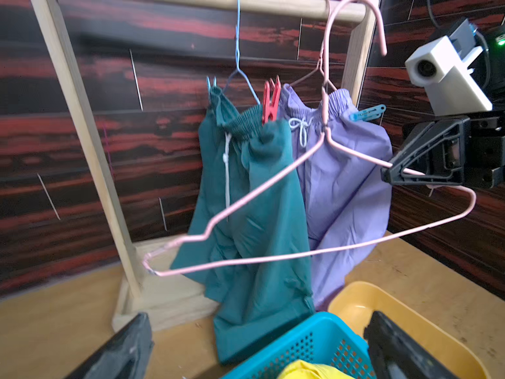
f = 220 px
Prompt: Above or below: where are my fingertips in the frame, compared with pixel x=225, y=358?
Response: above

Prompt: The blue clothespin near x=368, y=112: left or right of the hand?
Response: right

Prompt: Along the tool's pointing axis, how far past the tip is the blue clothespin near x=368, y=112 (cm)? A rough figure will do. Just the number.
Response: 32

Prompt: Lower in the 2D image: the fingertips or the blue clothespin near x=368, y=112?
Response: the fingertips

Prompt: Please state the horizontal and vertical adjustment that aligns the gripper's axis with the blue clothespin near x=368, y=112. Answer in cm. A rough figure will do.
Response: right: 19, up: 4

